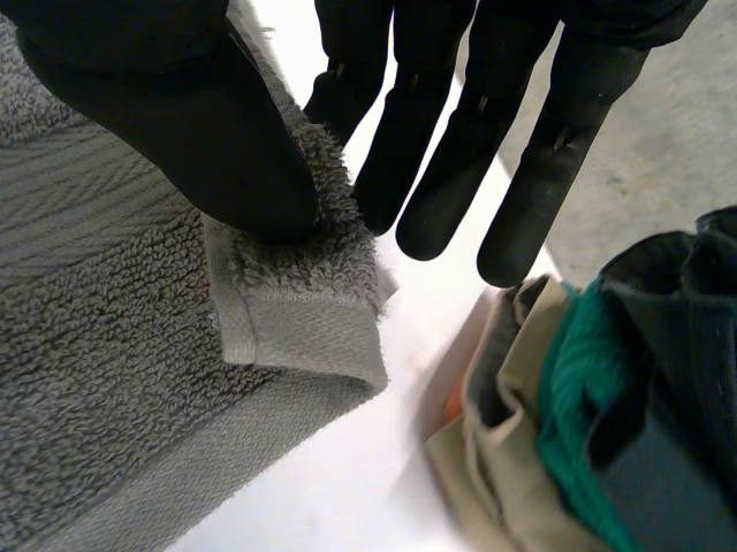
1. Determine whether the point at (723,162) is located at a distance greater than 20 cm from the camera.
yes
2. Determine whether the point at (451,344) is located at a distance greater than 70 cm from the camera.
no
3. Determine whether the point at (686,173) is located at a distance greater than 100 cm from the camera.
no
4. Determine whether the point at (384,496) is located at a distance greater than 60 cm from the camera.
no
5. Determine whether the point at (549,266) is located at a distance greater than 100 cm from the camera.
no
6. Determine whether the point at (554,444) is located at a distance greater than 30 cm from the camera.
no
